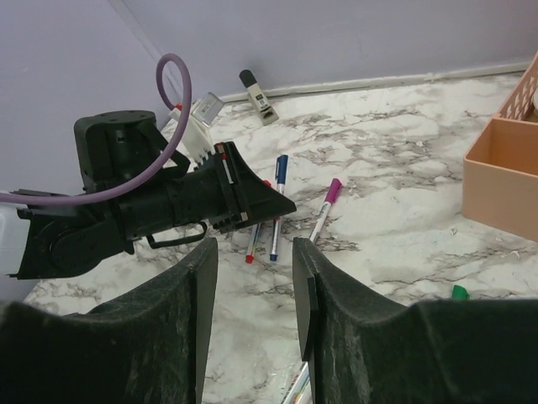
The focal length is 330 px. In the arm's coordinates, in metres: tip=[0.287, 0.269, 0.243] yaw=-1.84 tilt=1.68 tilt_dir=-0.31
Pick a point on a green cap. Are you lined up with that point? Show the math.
Green cap: at (456, 290)
Going straight down, the gripper lands at: (358, 390)
Gap right in the picture ≈ 0.110 m
Gap up in the picture ≈ 0.068 m
Picture right, in the arm's axes = (cos(yaw), sin(yaw)) = (cos(-1.84), sin(-1.84)) = (-0.266, -0.964)
Picture up, in the arm's axes = (-sin(yaw), cos(yaw)) = (0.964, -0.266)
Move = gap right × picture right + gap up × picture up = 0.110 × (-0.266, -0.964) + 0.068 × (0.964, -0.266) = (0.036, -0.124) m
New position = tip + move = (0.287, 0.269) + (0.036, -0.124) = (0.323, 0.145) m
Length of the move = √(0.036² + (-0.124)²) = 0.129 m
Lined up (within 0.02 m)? 0.129 ≥ 0.02, so no
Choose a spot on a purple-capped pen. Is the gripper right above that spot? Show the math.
Purple-capped pen: at (334, 187)
Going straight down, the gripper lands at: (358, 390)
Gap right in the picture ≈ 0.023 m (as if seen from straight overhead; perspective puts the point's pixel left of the landing spot)
Gap up in the picture ≈ 0.245 m
Picture right, in the arm's axes = (cos(yaw), sin(yaw)) = (cos(-1.84), sin(-1.84)) = (-0.266, -0.964)
Picture up, in the arm's axes = (-sin(yaw), cos(yaw)) = (0.964, -0.266)
Move = gap right × picture right + gap up × picture up = 0.023 × (-0.266, -0.964) + 0.245 × (0.964, -0.266) = (0.230, -0.087) m
New position = tip + move = (0.287, 0.269) + (0.230, -0.087) = (0.517, 0.182) m
Length of the move = √(0.230² + (-0.087)²) = 0.246 m
Lined up (within 0.02 m)? 0.246 ≥ 0.02, so no
